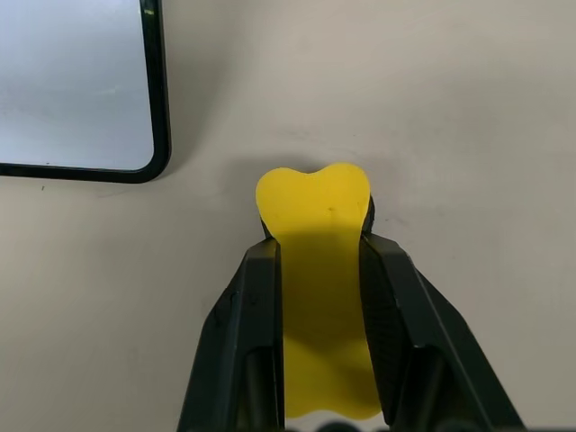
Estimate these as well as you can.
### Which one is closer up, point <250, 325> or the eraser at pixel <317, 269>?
point <250, 325>

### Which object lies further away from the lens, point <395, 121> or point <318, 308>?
point <395, 121>

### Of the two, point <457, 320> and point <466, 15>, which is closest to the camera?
point <457, 320>

